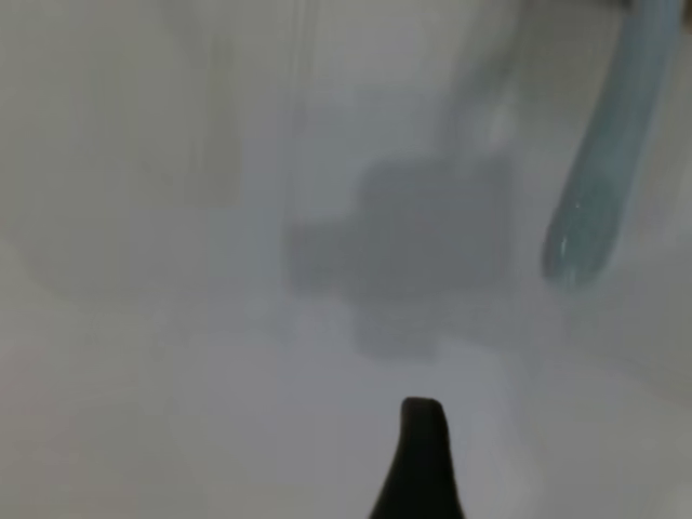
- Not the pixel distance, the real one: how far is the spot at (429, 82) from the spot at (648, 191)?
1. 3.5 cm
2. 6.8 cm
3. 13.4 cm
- 2
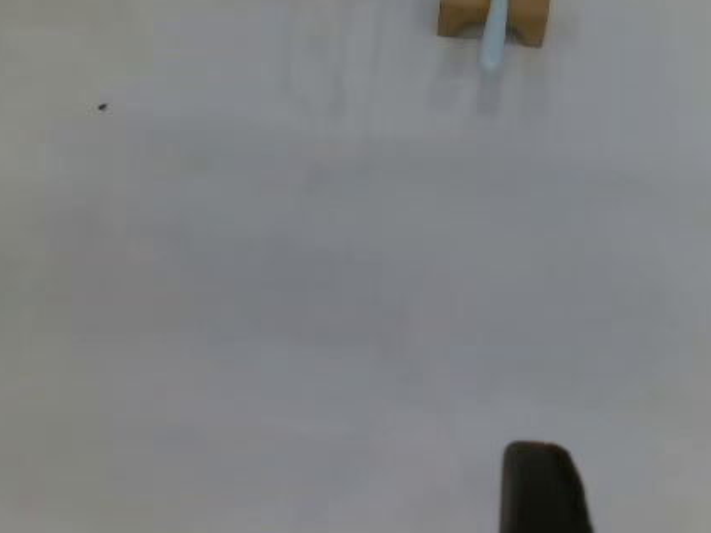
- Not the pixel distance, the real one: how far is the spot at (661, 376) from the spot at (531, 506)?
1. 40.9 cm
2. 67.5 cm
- 1
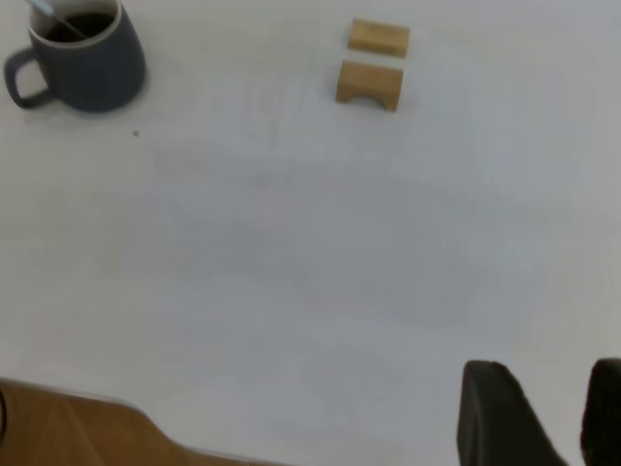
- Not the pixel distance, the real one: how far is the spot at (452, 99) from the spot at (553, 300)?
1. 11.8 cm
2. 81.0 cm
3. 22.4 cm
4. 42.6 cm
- 3
